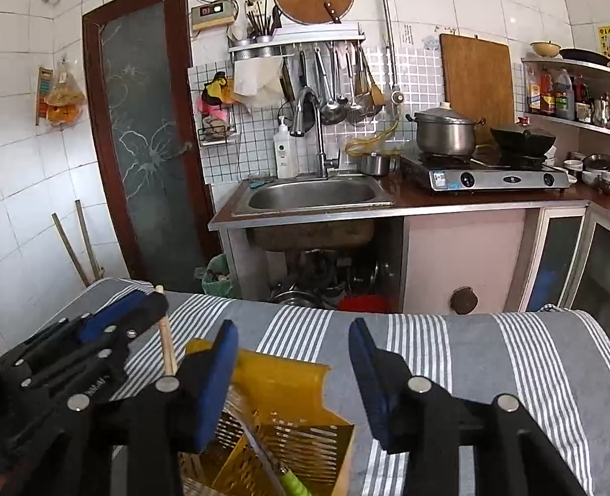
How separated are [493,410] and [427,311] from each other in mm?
1184

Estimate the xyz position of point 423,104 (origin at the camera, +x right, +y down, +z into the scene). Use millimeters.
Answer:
(572, -677, 1289)

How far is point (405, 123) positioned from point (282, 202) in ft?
2.352

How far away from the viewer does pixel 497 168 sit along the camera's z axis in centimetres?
96.9

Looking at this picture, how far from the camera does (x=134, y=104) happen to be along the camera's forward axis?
1285 millimetres

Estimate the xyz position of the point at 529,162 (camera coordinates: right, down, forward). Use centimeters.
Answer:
(93.9, -34.9, 100.1)

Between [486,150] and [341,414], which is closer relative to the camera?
[341,414]

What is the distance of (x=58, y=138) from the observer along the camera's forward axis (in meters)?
1.258

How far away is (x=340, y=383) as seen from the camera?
0.353 meters

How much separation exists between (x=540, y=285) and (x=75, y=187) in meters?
2.472

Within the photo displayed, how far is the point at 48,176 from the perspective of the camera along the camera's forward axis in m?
1.205

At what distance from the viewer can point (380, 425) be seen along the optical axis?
7.1cm

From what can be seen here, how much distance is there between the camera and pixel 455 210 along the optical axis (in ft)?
2.959

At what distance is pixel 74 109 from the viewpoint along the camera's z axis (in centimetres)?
120.1

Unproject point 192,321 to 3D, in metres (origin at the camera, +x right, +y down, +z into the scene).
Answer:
(-0.184, 0.120, 0.475)

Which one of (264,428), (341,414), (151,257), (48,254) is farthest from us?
(151,257)

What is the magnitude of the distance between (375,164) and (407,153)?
159 millimetres

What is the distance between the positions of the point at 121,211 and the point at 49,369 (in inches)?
66.90

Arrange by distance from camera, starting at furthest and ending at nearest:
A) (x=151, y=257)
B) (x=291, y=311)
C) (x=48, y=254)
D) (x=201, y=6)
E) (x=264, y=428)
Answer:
(x=151, y=257)
(x=48, y=254)
(x=201, y=6)
(x=291, y=311)
(x=264, y=428)

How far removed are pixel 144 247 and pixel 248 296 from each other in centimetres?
89.2

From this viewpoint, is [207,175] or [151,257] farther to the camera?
[151,257]

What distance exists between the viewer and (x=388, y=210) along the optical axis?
90.8cm
